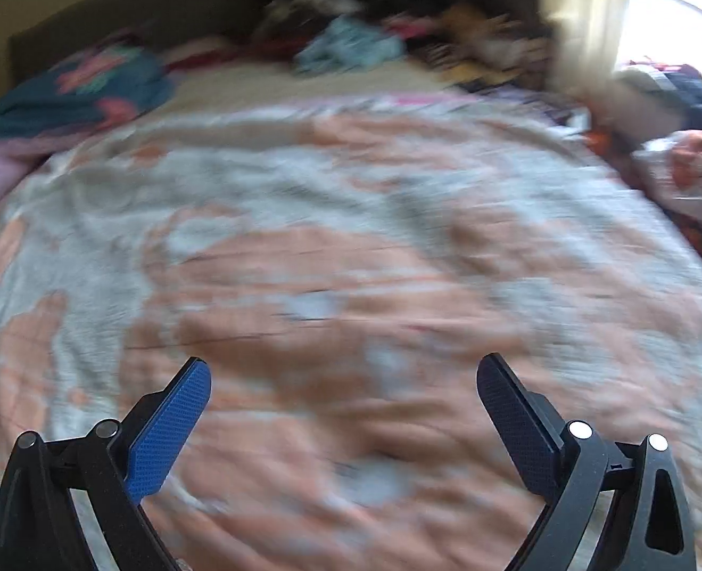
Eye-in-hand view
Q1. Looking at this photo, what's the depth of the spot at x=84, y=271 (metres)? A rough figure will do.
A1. 0.21 m

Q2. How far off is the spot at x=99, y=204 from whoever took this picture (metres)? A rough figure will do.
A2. 0.27 m

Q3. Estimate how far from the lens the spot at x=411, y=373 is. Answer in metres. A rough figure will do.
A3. 0.17 m

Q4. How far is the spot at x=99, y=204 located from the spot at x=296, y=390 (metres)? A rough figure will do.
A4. 0.30 m

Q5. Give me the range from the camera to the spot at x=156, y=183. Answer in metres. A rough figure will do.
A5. 0.29 m

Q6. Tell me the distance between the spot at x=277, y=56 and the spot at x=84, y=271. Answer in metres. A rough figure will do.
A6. 1.09 m

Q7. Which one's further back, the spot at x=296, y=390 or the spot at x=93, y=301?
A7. the spot at x=93, y=301

